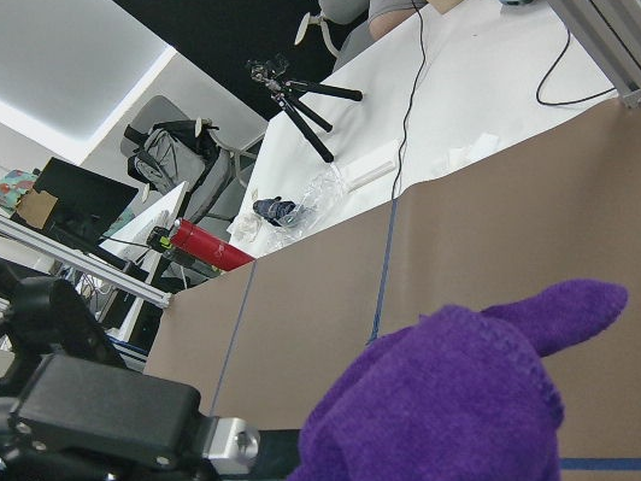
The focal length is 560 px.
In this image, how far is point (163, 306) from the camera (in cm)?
143.9

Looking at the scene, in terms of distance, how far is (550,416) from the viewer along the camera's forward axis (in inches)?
6.39

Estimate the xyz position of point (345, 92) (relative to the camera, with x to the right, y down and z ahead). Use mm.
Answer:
(61, -368, 1376)

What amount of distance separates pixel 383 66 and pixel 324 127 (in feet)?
0.686

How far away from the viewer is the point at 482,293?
659mm

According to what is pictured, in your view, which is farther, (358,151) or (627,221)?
(358,151)

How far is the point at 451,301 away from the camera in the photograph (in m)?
0.710

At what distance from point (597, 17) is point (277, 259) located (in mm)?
726

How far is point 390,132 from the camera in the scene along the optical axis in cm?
120.3

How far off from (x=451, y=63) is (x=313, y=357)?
679 mm

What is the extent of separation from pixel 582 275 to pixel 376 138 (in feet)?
2.421

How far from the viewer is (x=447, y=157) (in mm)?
1001

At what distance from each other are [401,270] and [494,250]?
156 mm

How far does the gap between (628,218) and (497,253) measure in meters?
0.156

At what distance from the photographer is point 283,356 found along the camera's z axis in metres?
0.931

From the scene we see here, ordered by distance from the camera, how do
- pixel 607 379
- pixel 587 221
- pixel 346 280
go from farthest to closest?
pixel 346 280
pixel 587 221
pixel 607 379

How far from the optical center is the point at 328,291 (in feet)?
3.003

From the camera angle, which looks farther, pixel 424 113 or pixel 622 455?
pixel 424 113

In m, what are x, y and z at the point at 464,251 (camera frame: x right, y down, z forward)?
(0.186, 0.014, 0.715)

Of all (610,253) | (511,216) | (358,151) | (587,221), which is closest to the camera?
(610,253)

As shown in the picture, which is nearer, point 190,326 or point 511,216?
point 511,216

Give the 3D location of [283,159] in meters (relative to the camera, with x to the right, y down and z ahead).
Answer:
(-0.104, -0.229, 1.577)

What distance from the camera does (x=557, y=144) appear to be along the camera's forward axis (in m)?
0.674
